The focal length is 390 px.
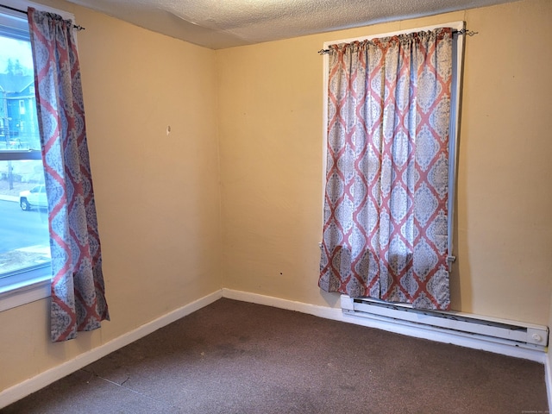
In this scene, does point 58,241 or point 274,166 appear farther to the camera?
point 274,166

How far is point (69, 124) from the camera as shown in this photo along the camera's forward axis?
2223 millimetres

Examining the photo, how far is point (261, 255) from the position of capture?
11.4 ft

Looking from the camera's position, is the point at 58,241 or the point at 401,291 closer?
the point at 58,241

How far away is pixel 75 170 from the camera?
88.9 inches

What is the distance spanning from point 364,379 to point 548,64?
7.09 ft

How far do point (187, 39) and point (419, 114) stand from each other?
185 cm

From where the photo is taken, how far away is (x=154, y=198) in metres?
2.96

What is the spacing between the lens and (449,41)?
8.14 ft

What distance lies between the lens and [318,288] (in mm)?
3234

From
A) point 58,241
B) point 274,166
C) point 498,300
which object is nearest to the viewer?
point 58,241

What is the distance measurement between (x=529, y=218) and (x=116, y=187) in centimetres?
268

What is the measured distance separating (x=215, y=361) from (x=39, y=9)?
2.29 metres

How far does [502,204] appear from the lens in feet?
8.29

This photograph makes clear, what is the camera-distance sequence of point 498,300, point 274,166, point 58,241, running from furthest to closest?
point 274,166 → point 498,300 → point 58,241

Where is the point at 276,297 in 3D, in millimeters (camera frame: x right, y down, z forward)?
(4, 791, 3457)

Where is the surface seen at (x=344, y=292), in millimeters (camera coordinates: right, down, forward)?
(526, 658, 3021)

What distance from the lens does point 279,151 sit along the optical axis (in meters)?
3.26

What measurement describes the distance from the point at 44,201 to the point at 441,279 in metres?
2.55

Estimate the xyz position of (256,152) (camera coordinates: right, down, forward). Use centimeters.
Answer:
(-17, -47, 337)

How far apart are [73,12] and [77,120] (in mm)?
646

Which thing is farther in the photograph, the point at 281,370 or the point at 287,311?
the point at 287,311

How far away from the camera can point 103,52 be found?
2.53 metres
